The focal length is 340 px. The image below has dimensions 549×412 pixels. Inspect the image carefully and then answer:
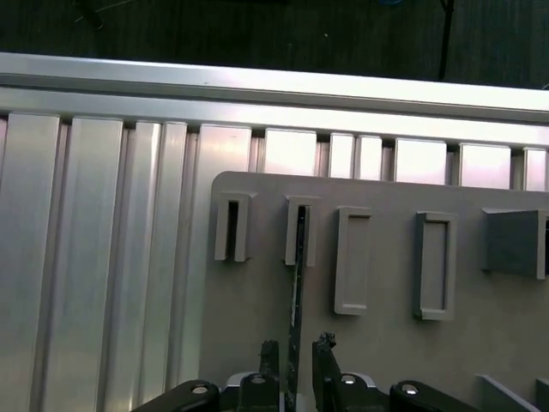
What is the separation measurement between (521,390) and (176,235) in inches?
8.61

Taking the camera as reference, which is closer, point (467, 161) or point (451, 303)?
point (451, 303)

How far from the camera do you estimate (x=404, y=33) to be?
107.7cm

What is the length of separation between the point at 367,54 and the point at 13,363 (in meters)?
1.143

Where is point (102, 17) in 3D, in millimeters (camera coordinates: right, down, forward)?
(-555, -627, 1092)

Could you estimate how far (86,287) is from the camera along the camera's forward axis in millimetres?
200

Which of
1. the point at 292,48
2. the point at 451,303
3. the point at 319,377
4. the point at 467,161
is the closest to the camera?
the point at 319,377

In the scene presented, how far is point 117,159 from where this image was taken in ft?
0.672

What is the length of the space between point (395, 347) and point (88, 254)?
0.188m

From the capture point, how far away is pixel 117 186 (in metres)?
0.205

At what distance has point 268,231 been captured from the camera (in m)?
0.197

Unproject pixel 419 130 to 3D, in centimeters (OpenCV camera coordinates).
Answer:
(8.9, -4.9, 20.6)

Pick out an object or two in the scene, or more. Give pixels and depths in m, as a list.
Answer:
- fixture plate (386, 344): 0.193 m
- slotted holder block (310, 234): 0.176 m
- ribbed aluminium bench (104, 275): 0.201 m

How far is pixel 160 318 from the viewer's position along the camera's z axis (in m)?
0.200

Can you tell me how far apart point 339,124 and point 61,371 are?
0.727 ft

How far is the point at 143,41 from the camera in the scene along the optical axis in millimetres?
1081

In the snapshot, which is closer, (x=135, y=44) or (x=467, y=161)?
(x=467, y=161)

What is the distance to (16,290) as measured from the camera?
0.201m
